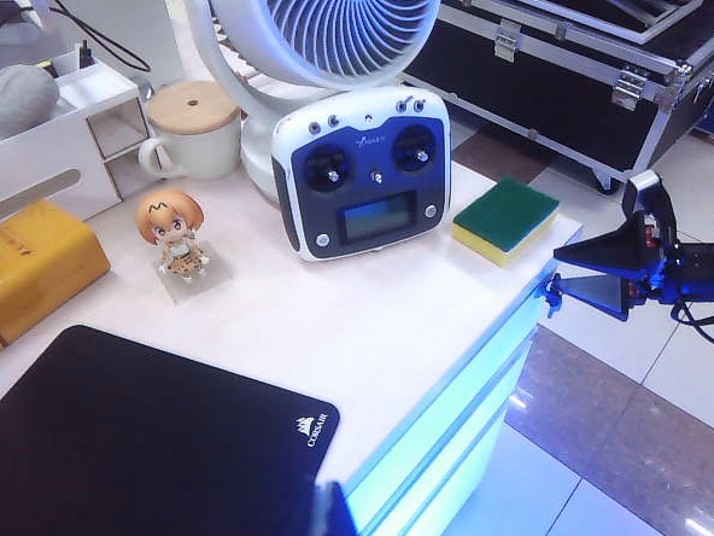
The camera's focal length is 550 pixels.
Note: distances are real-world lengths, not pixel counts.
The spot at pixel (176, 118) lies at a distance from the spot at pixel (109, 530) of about 41.7 centimetres.
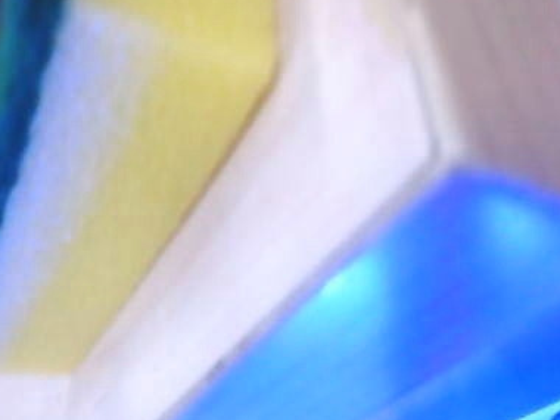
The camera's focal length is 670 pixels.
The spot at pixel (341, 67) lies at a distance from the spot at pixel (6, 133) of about 4.1 centimetres.
